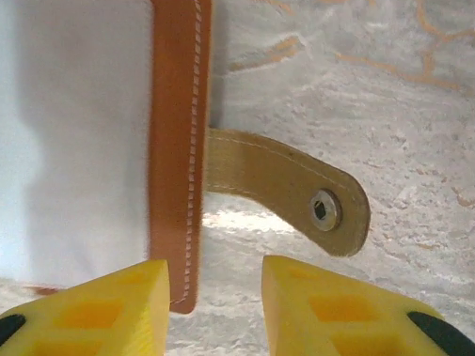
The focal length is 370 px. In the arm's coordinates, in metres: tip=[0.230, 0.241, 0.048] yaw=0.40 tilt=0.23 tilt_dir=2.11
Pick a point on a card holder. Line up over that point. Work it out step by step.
Card holder: at (193, 159)
Going straight down, the gripper lands at: (218, 212)
Gap right in the image ≈ -0.007 m
Gap up in the image ≈ 0.024 m
Image right, in the arm's axes = (cos(yaw), sin(yaw)) = (cos(0.40), sin(0.40)) = (0.921, 0.389)
Image up, in the arm's axes = (-sin(yaw), cos(yaw)) = (-0.389, 0.921)
Move = gap right × image right + gap up × image up = -0.007 × (0.921, 0.389) + 0.024 × (-0.389, 0.921) = (-0.016, 0.019) m
Target = tip + move = (0.230, 0.241) + (-0.016, 0.019) = (0.214, 0.260) m
Distance to move = √((-0.016)² + 0.019²) = 0.025 m
Lined up before moving (within 0.02 m)? 0.025 ≥ 0.02, so no
